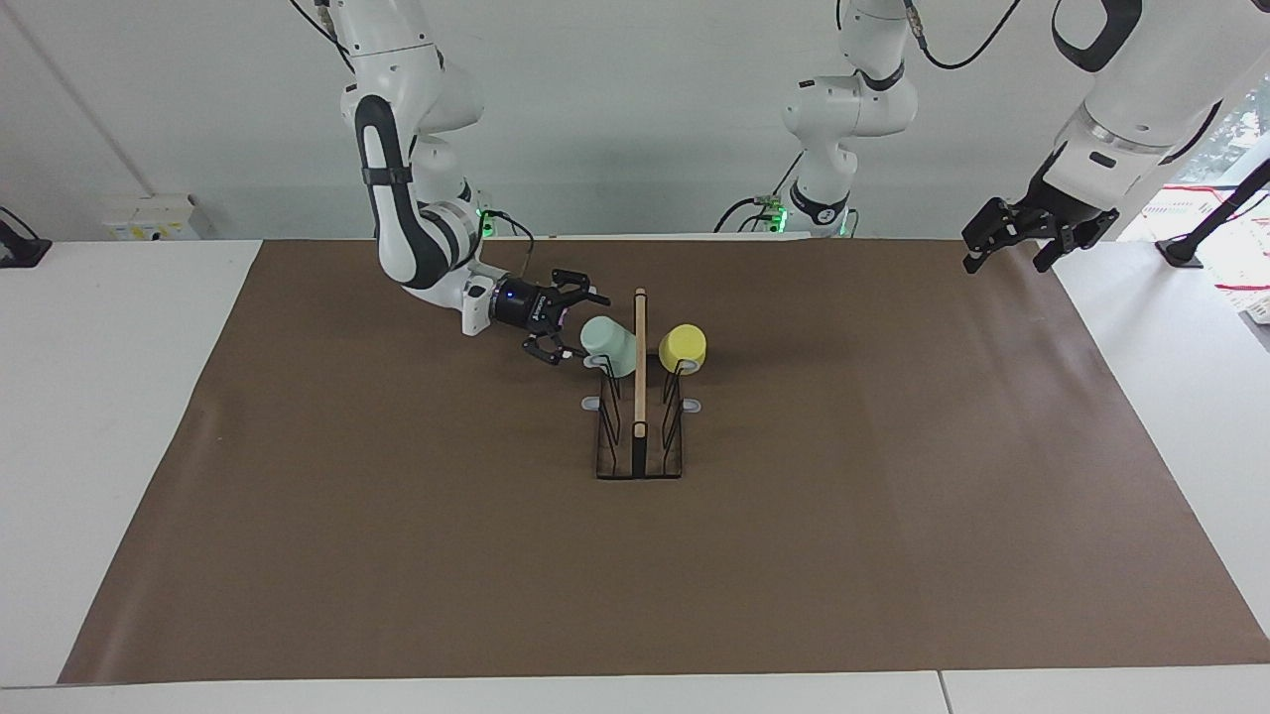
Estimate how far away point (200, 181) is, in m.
1.813
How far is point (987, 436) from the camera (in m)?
0.994
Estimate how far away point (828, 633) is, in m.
0.819
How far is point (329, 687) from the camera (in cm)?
77.2
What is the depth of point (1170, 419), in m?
1.030
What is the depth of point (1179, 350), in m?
1.119
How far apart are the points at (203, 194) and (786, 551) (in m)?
1.970
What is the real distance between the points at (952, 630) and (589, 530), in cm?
51.2
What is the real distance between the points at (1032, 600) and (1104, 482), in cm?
25.7
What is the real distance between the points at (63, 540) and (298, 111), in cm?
121.4
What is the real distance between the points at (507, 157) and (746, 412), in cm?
118.5
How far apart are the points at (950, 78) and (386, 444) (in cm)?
169.7
